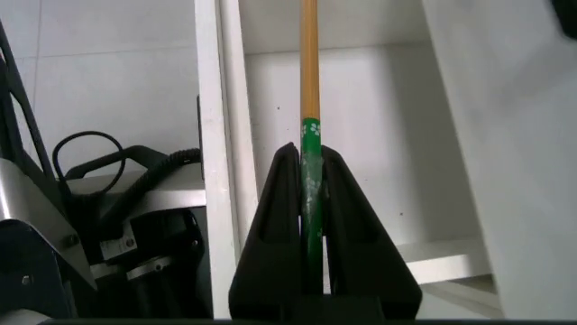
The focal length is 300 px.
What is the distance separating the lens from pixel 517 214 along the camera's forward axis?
0.178m

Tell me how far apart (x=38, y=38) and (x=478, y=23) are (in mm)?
1054

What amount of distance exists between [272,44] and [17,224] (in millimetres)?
338

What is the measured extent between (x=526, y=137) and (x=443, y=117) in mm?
251

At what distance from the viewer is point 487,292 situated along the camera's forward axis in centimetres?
21.9

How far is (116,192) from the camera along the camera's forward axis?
487 millimetres

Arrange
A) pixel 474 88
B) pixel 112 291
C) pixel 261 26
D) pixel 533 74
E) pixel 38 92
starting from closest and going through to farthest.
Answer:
pixel 533 74 < pixel 474 88 < pixel 261 26 < pixel 112 291 < pixel 38 92

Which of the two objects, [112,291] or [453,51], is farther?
[112,291]

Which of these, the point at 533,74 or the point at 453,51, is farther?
the point at 453,51

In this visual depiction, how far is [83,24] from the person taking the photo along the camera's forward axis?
817mm

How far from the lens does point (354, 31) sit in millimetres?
387

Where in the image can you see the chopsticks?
(309, 72)

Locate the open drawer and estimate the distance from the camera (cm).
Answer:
[379, 135], 39.7 cm

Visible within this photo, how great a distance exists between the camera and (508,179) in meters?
0.182

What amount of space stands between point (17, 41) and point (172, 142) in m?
0.545

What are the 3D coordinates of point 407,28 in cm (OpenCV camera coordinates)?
(16.7, -18.4, 39.4)

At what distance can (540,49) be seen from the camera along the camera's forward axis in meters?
0.154

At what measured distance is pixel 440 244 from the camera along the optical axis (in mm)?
330

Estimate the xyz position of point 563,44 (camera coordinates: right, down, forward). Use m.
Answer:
(0.137, -0.059, 0.143)
